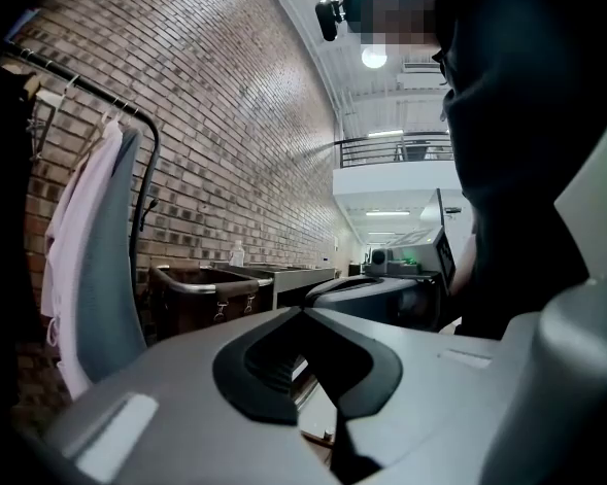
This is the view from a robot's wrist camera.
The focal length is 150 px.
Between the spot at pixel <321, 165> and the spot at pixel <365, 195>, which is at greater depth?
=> The spot at pixel <365, 195>.
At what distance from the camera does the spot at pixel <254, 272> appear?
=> 0.60 m.
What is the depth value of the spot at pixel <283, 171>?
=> 1.42 m.
